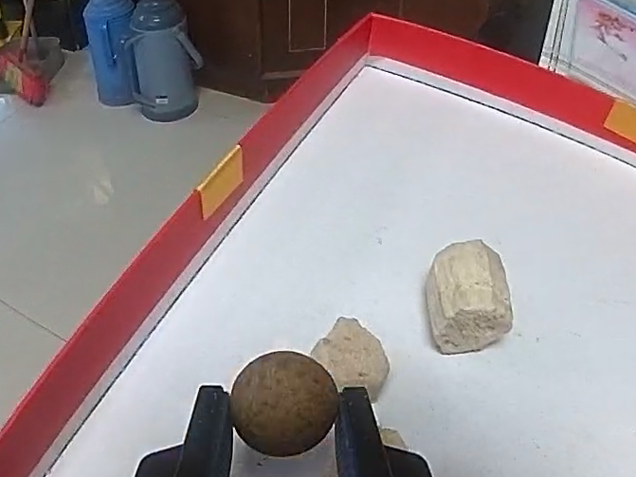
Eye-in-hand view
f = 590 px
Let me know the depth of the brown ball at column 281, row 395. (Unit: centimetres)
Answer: 11.7 centimetres
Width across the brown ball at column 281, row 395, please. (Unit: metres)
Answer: 0.022 metres
